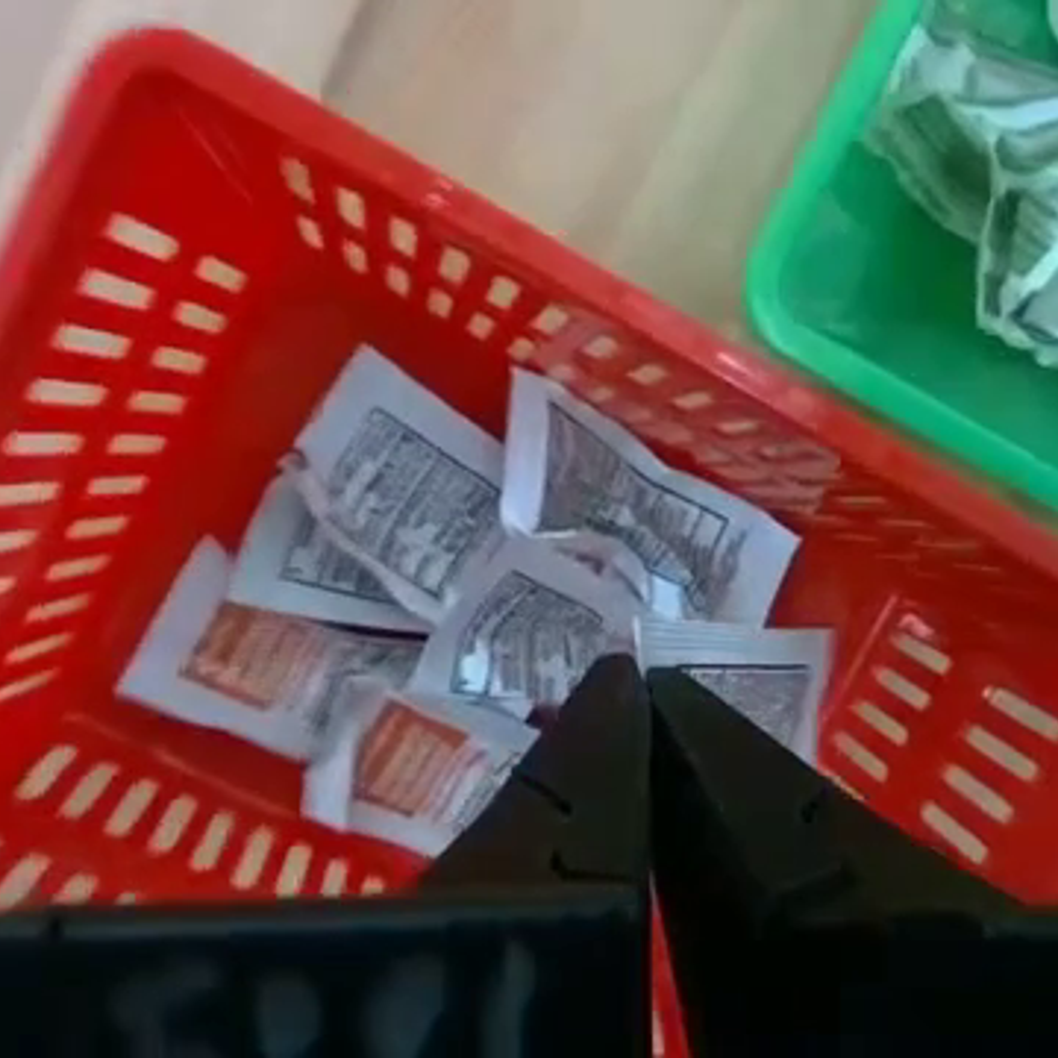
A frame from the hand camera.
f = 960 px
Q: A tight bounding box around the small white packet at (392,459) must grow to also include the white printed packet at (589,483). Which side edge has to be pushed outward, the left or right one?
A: right
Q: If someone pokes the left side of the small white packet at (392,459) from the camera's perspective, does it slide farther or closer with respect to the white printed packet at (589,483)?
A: closer
